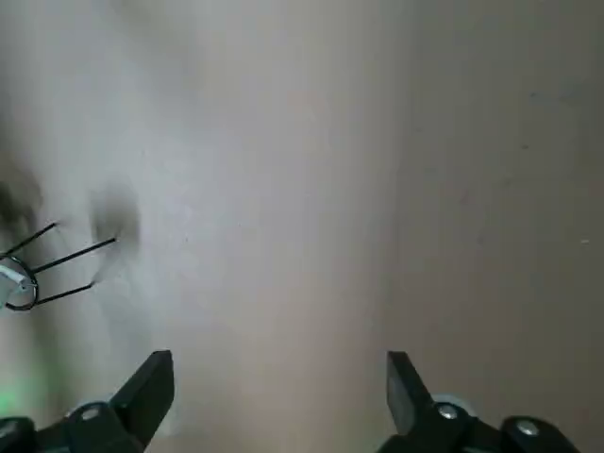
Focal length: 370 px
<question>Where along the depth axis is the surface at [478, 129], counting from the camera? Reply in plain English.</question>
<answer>The camera sees the surface at [478, 129] at a depth of 415 millimetres.</answer>
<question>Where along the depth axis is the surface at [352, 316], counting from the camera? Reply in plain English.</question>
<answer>The camera sees the surface at [352, 316] at a depth of 518 millimetres.</answer>
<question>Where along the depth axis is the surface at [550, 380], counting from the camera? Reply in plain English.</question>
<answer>The camera sees the surface at [550, 380] at a depth of 483 millimetres.</answer>
